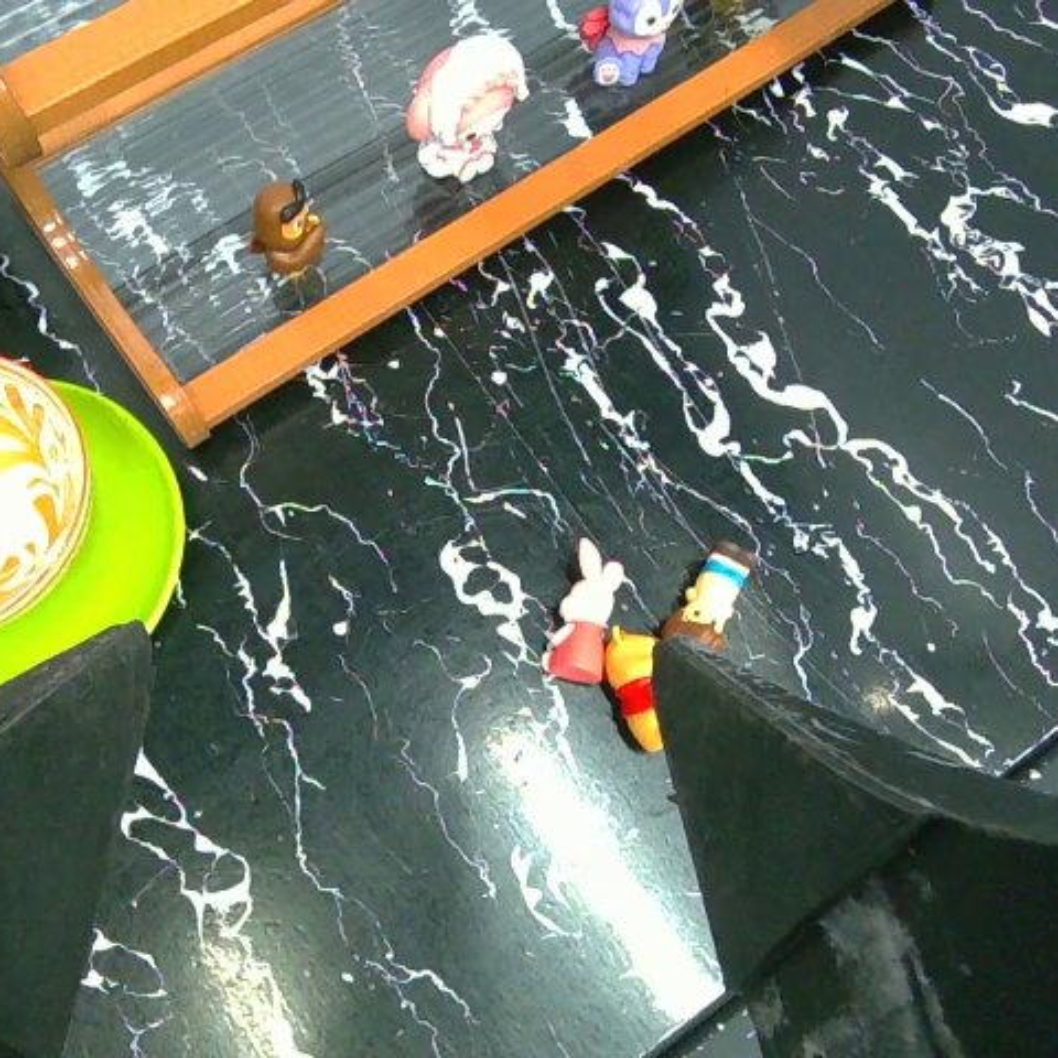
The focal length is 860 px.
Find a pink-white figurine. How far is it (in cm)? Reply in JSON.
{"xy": [474, 78], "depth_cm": 35.5}
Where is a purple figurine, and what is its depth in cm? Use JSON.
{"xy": [622, 38], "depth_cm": 40.2}
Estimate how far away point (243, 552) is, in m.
0.370
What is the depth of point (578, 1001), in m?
0.316
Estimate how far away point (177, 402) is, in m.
0.348
